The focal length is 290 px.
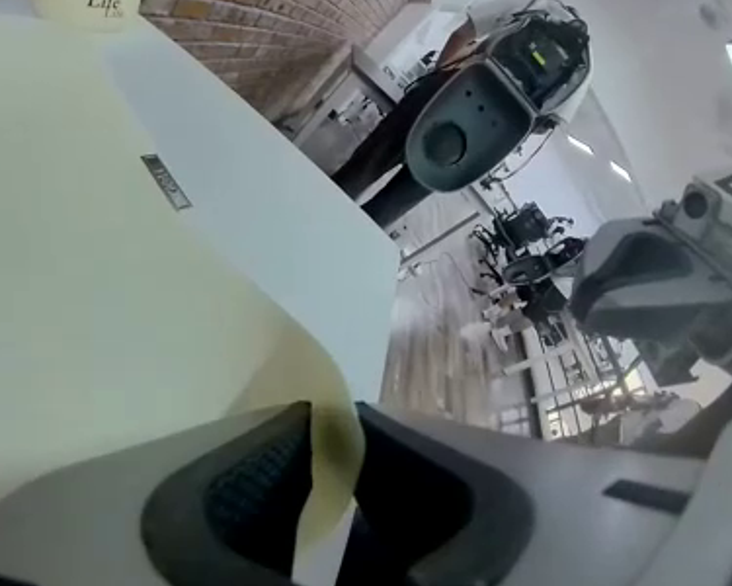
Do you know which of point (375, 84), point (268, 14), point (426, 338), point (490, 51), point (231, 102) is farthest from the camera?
point (426, 338)

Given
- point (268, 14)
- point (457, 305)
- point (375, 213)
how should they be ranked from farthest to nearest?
point (457, 305) → point (375, 213) → point (268, 14)

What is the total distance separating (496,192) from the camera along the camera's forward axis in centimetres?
372.8

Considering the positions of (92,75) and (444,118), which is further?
(444,118)

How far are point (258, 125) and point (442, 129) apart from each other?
716 mm

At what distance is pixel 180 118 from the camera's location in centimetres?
21.5

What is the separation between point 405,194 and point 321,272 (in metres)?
1.150

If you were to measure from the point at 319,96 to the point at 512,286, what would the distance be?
249.2 cm

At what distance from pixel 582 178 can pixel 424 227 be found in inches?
102.05

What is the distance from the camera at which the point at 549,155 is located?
341.6 centimetres

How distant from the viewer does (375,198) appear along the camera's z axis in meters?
1.451

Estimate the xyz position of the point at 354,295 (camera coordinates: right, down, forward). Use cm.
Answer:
(-1.2, 0.3, 30.2)

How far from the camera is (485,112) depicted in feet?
2.652

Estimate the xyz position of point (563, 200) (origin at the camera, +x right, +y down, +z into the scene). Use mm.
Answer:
(2609, -1142, 3462)

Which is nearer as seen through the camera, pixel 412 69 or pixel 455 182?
pixel 455 182

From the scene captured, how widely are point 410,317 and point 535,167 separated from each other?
311.2cm

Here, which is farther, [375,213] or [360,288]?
[375,213]

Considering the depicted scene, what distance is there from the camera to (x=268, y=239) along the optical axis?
0.796 ft

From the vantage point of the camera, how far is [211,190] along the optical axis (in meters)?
0.215

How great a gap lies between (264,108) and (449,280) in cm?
202.5

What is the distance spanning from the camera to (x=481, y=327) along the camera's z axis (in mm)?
2656

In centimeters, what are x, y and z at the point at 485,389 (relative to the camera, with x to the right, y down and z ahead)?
(92.9, 75.2, 223.2)

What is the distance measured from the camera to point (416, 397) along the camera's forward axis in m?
1.638
